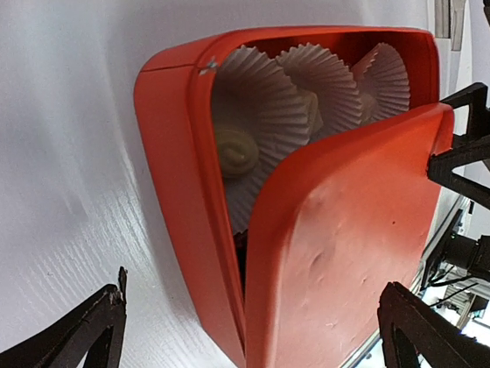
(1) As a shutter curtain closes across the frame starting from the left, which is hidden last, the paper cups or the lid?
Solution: the lid
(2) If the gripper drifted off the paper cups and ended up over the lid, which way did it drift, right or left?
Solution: right
